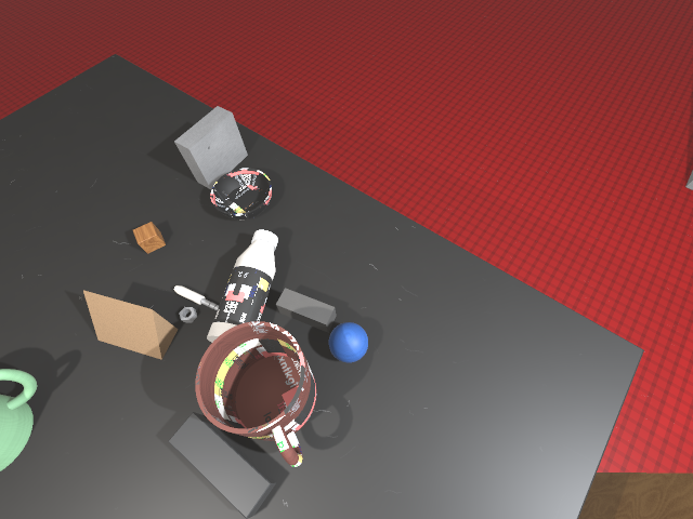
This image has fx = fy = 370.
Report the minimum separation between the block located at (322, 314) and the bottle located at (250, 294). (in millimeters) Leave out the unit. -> 14
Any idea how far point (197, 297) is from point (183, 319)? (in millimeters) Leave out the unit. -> 28
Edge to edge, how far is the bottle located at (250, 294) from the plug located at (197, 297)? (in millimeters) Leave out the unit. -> 9
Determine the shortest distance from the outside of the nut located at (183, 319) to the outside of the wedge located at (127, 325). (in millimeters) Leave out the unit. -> 10
